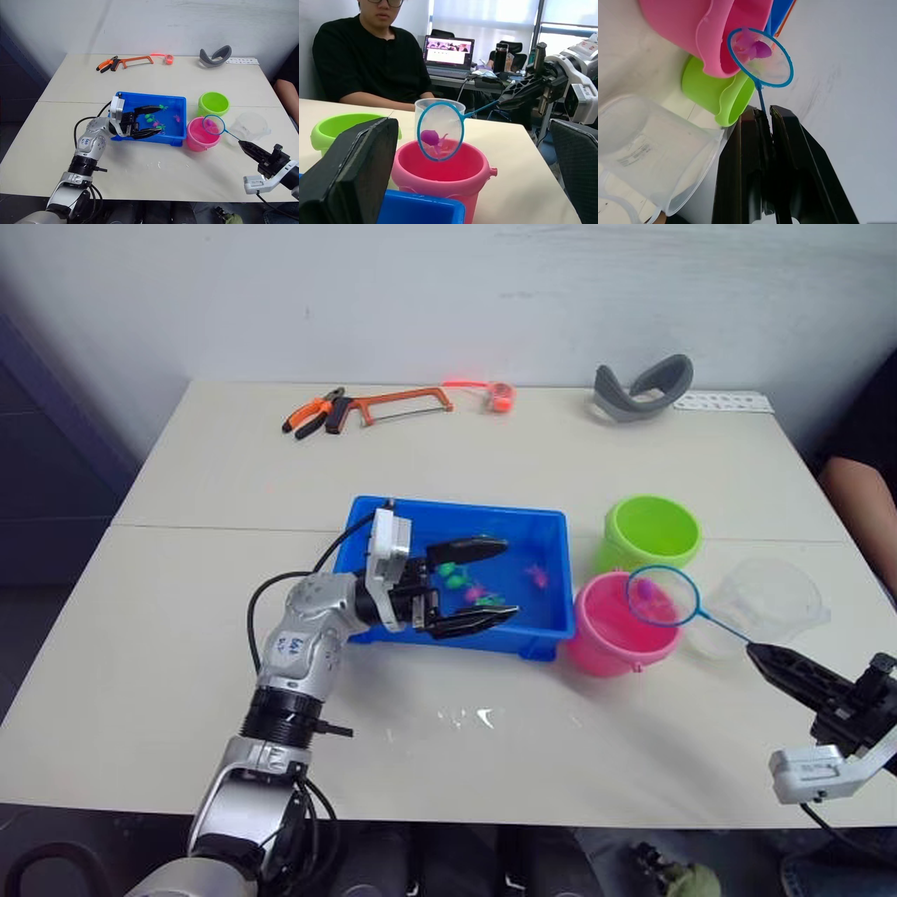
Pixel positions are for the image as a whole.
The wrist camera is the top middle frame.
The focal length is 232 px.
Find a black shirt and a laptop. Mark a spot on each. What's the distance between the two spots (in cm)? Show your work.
Black shirt: pixel (367, 59), depth ≈ 93.9 cm
Laptop: pixel (446, 53), depth ≈ 147.5 cm
Gap in the image plane ≈ 32.3 cm
Depth gap = 147.5 − 93.9 = 53.6 cm
Distance = √(gap in the image plane² + depth gap²) = √(32.3² + 53.6²) = 62.6 cm
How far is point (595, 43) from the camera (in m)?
0.39
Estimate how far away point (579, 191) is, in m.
0.08
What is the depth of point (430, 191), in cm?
24.2
